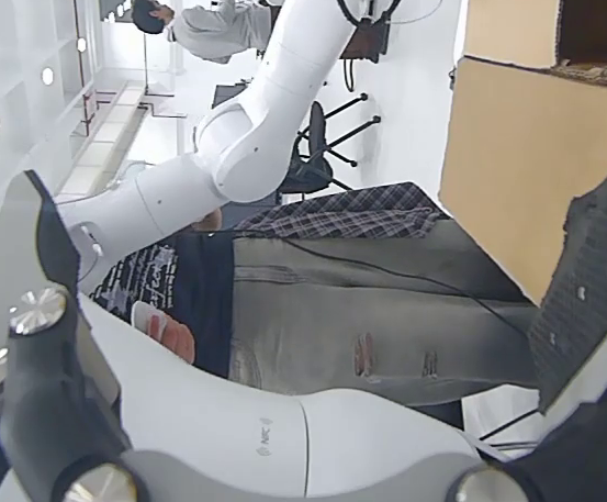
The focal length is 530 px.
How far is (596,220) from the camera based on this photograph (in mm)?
92

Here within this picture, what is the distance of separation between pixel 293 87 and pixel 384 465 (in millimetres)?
390

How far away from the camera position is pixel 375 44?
3.01 metres

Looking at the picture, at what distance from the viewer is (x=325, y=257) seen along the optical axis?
96.7 cm

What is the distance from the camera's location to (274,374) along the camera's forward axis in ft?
3.13

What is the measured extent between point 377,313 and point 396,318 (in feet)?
0.11

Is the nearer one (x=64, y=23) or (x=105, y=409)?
(x=105, y=409)

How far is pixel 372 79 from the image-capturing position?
10.803ft

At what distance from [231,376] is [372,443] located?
1.549ft

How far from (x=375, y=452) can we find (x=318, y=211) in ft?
1.84

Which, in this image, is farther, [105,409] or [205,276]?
[205,276]

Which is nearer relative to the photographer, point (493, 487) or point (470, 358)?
point (493, 487)

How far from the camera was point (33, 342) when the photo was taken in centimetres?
8.3

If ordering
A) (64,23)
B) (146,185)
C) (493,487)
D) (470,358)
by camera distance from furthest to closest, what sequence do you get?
(64,23), (470,358), (146,185), (493,487)

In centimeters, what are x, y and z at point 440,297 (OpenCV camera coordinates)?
(24.1, 8.4, 95.6)

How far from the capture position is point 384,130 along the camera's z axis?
3086mm

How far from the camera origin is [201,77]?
19.544 feet

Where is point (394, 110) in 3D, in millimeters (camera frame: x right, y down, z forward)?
(502, -785, 2892)

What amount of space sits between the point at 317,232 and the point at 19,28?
5.97m

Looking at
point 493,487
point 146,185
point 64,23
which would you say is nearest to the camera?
point 493,487

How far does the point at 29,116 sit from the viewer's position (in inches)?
228.88

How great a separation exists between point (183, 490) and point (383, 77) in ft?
10.62

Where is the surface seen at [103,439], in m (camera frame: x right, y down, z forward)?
(-0.026, 0.024, 0.073)
